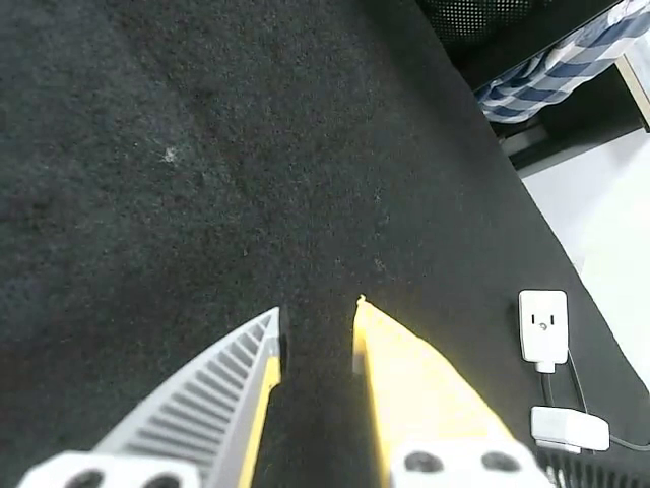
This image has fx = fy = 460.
Is the outlet socket at pixel <543, 323> less than 10 centimetres from the camera? True or false?
=> false
Please tell me the depth of pixel <298, 72> as seen from the camera. In centimetres, please. Reply in plain English.
=> Roughly 25.3 centimetres from the viewpoint.
Determine whether pixel <259, 191> is located at a distance greater than 30 centimetres from the camera. True or false?
=> false
the depth at pixel <402, 238> (centimetres)? Reply in plain English.
=> Roughly 27.0 centimetres.
Need depth of pixel <332, 106> from the camera. In centimetres, please. Reply in plain English.
=> Its depth is about 26.4 centimetres.
How far into the scene is pixel <204, 399>, counting from the camera (centimetres)? Reply in plain English.
=> Around 9.0 centimetres.
What's the distance to pixel <485, 212> from the camera position (centimetres)? Reply in plain English.
=> About 34.5 centimetres.
Find the distance between the outlet socket at pixel <543, 323> and pixel <485, 212>. In centimetres, please. Reply in plain English.
=> That's roughly 8.7 centimetres.
